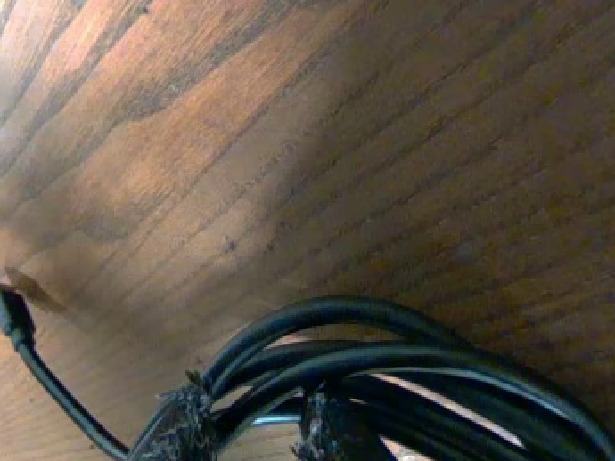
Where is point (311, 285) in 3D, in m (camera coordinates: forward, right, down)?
(0.111, 0.000, 0.010)

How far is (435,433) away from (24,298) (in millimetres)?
150

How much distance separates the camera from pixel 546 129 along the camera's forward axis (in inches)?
3.05

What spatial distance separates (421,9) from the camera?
8.0cm

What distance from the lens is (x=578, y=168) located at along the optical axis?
0.077 m

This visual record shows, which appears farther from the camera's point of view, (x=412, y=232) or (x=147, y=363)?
(x=147, y=363)

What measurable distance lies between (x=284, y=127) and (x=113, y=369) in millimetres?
108

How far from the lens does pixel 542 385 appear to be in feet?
0.285

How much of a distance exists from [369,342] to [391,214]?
22 millimetres

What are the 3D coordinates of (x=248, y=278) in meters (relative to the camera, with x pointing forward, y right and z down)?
(0.121, -0.013, 0.010)

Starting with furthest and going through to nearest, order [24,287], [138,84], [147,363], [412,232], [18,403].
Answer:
[18,403] → [24,287] → [147,363] → [138,84] → [412,232]

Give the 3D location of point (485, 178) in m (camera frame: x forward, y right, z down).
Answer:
(0.084, 0.025, -0.007)

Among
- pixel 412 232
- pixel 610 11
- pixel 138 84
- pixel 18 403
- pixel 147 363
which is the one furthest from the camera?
pixel 18 403

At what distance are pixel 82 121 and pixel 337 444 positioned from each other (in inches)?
3.90

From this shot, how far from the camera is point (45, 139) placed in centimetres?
14.8

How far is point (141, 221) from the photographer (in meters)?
0.136

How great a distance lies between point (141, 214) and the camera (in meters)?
0.134

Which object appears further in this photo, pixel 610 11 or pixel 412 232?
pixel 412 232

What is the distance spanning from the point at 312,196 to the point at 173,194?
37 mm

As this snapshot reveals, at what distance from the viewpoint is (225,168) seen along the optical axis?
0.370 ft

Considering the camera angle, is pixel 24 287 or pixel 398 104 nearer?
pixel 398 104

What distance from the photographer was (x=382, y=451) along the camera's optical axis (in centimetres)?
7.4

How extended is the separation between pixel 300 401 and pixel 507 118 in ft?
0.199
